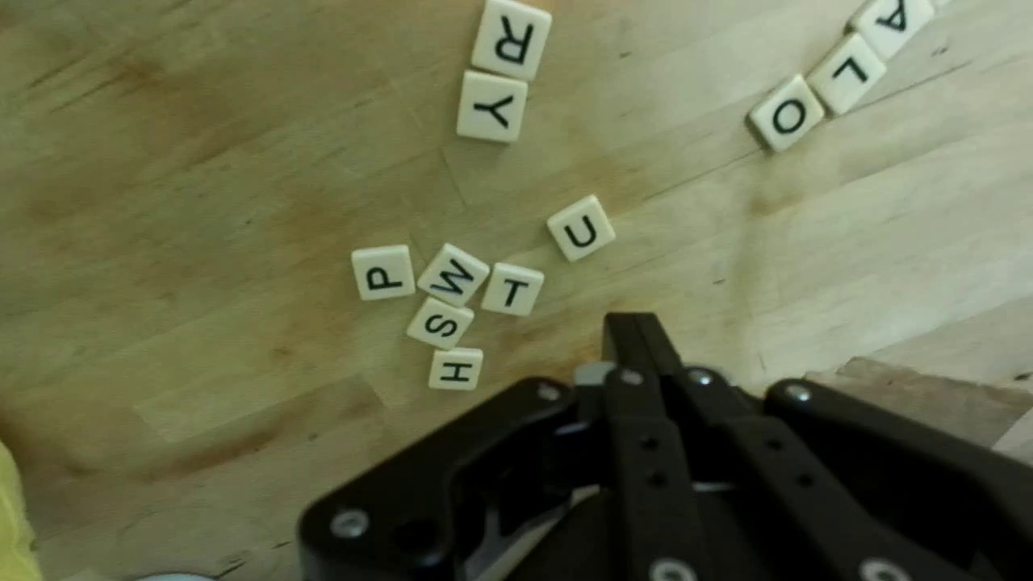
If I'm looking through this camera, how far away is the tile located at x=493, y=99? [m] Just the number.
0.17
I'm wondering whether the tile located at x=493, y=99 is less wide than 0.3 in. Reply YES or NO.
NO
